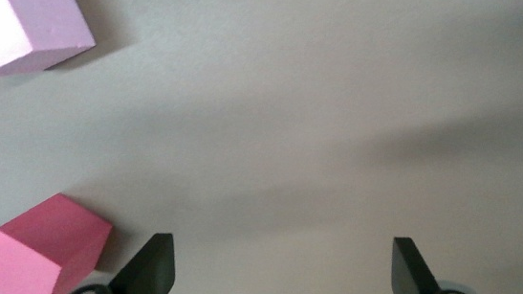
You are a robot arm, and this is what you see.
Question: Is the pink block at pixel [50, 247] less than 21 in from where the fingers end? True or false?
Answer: True

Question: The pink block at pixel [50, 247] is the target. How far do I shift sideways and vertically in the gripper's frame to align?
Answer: 7.6 in left / 2.1 in down

